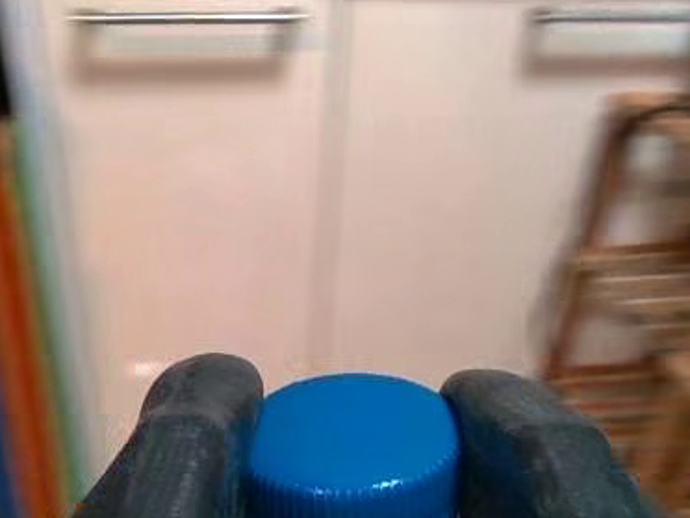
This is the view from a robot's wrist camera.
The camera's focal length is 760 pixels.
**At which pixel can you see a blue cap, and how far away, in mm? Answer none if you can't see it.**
column 355, row 457, 85 mm

